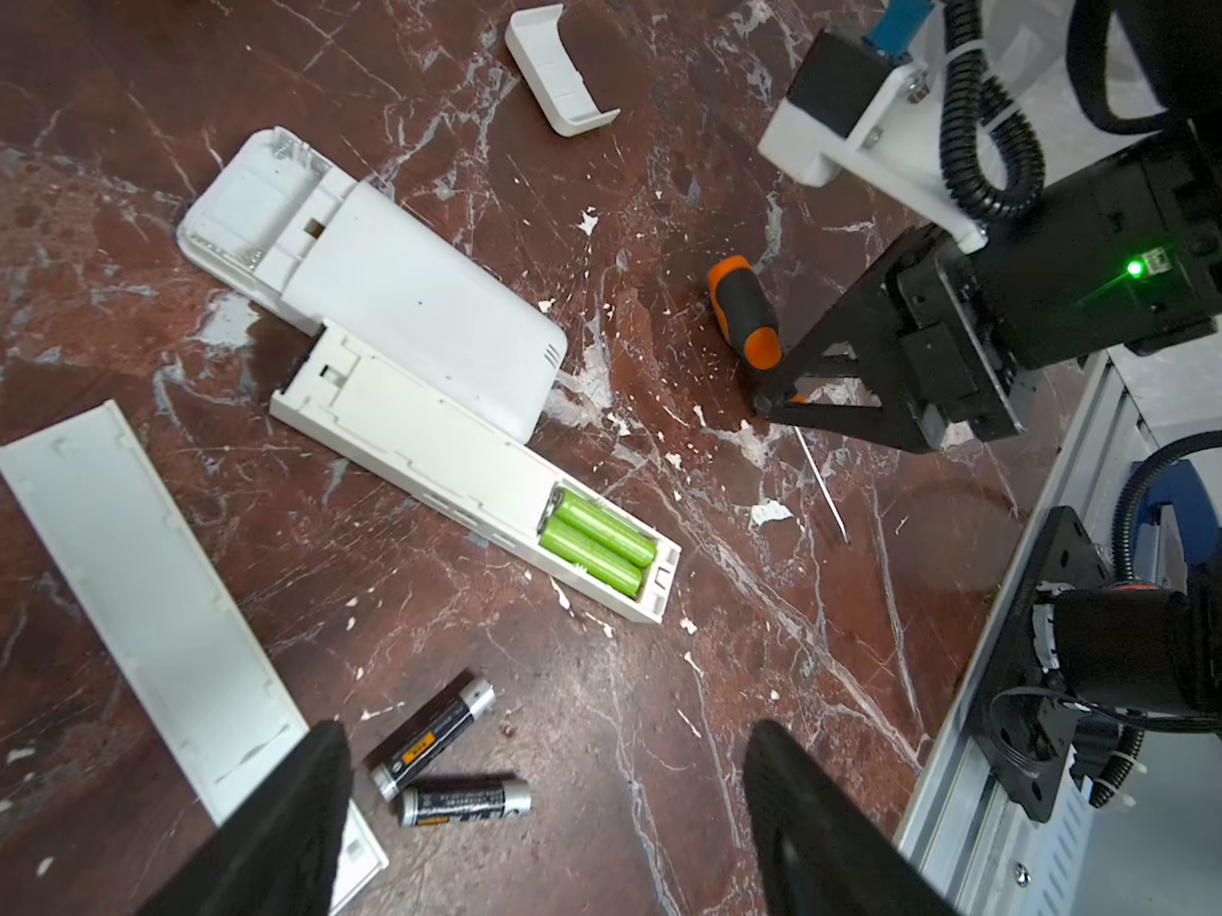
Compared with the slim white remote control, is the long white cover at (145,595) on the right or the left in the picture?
Left
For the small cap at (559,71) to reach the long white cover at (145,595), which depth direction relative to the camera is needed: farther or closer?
Closer
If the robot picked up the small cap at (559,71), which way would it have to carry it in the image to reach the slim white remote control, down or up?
Down
